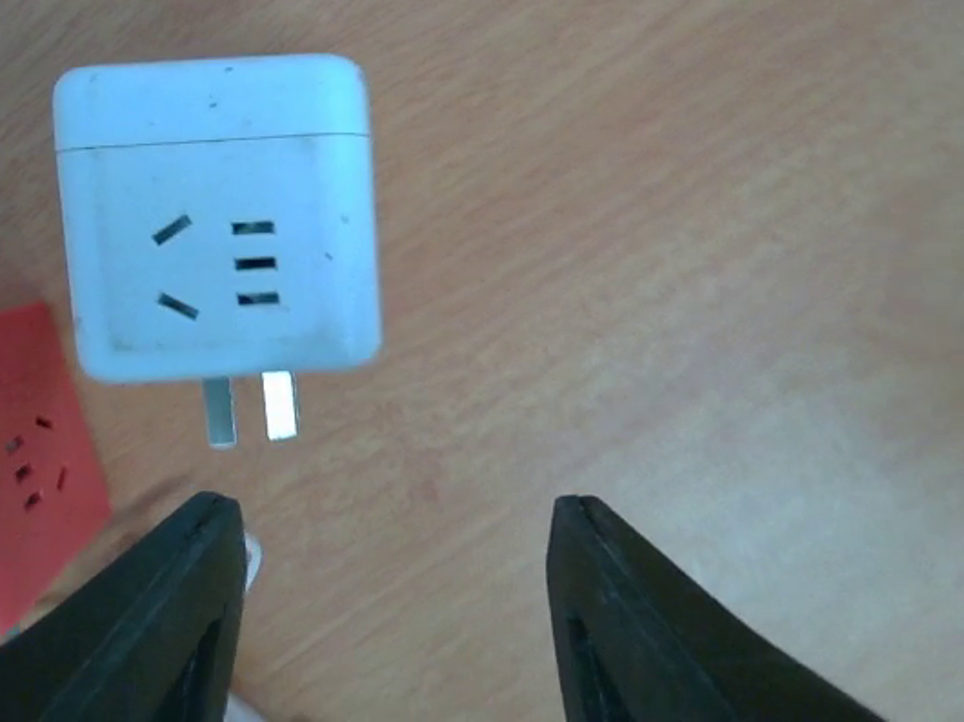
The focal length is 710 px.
Hey, if I nudge the gripper 100 millimetres forward, are the fingertips going to end up past the white adapter? (yes/no) Answer: yes
If the robot moves its gripper to the left, does the gripper head away from the white adapter? (yes/no) Answer: no
